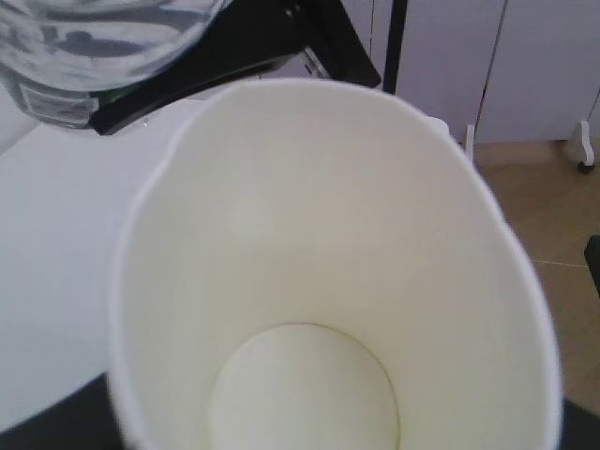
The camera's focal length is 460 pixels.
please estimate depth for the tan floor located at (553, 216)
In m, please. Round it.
approx. 1.6 metres

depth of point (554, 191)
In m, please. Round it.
approx. 1.7 metres

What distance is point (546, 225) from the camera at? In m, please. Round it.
approx. 1.5 metres

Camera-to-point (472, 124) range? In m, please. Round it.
approx. 1.7 metres

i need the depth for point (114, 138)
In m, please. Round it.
approx. 0.6 metres

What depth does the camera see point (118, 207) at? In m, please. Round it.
approx. 0.5 metres

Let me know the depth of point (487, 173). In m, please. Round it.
approx. 1.7 metres

